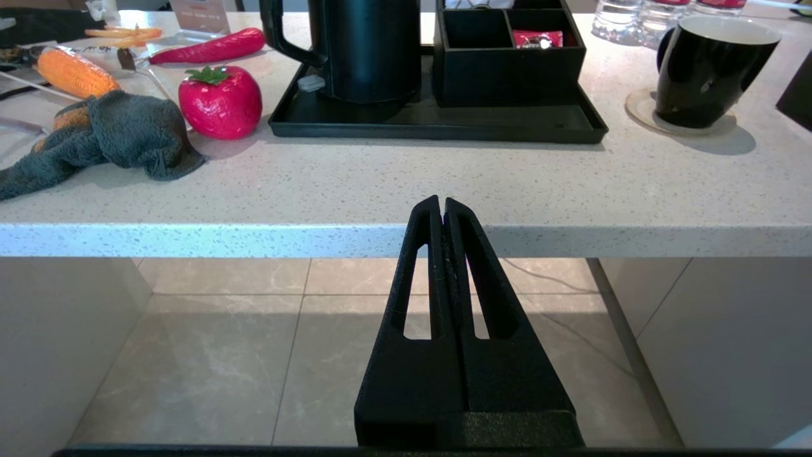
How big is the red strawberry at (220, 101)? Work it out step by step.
Actual size ≈ 7.0 cm
Edge pixels: (220, 66), (220, 138)
Apparent size = 138 − 66 = 72 px
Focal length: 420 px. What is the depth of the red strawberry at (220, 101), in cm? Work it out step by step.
Depth = focal length × actual size ÷ apparent size = 420 × 7.0 ÷ 72 = 40.8 cm
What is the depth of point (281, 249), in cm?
35.8
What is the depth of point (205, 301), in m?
1.442
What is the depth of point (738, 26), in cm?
44.7
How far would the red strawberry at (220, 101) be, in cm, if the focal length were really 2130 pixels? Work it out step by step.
Depth = focal length × actual size ÷ apparent size = 2130 × 7.0 ÷ 72 = 207.1 cm
